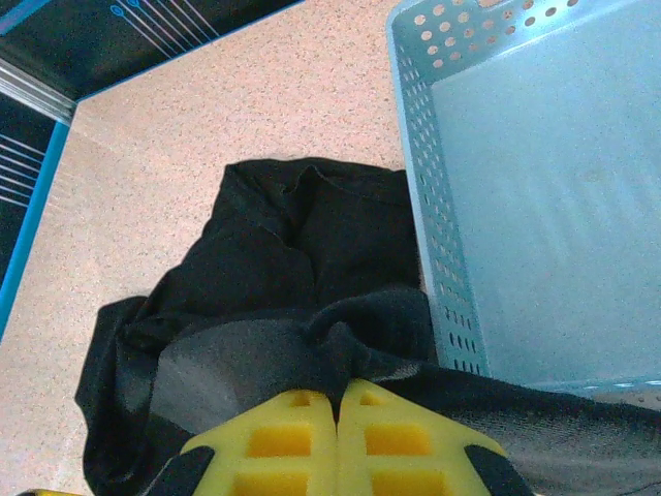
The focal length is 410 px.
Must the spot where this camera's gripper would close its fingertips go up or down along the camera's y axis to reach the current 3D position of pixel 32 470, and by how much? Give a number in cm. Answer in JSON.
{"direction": "down", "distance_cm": 23.8}

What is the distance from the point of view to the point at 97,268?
0.561 metres

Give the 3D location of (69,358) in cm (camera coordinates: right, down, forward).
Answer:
(-34.9, 14.1, 53.2)

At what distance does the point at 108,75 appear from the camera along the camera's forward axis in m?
0.725

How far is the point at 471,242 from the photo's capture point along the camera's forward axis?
0.308 meters

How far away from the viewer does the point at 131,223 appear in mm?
550

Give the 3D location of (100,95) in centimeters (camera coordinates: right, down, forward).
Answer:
(-41.9, -28.4, 72.5)

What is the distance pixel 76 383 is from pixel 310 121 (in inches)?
17.15

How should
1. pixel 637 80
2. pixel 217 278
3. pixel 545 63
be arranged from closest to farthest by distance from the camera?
pixel 637 80, pixel 545 63, pixel 217 278

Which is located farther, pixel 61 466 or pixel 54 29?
pixel 54 29

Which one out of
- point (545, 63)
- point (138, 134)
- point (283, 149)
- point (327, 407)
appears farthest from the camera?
point (138, 134)

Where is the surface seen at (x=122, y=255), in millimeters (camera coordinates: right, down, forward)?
(-282, 5, 540)

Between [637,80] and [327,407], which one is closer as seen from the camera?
[327,407]

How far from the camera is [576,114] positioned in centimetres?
29.6

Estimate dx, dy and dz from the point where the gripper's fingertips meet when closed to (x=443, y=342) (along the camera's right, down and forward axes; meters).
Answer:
(0.059, 0.014, 0.124)

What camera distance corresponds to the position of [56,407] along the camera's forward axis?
20.24 inches

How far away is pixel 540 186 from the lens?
0.294m

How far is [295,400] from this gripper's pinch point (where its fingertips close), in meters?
0.016

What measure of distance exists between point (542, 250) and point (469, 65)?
180 millimetres

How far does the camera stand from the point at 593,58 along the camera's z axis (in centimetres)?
30.0

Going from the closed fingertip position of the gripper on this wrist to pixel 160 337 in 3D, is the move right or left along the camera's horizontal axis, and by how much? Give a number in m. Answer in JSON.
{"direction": "left", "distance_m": 0.172}

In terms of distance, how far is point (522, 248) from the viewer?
11.34 inches

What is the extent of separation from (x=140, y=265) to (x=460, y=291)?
409 mm

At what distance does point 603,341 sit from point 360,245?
0.182 m

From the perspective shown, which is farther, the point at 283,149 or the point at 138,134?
the point at 138,134

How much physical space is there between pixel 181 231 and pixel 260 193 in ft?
0.444

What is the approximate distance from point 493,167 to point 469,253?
7.1 centimetres
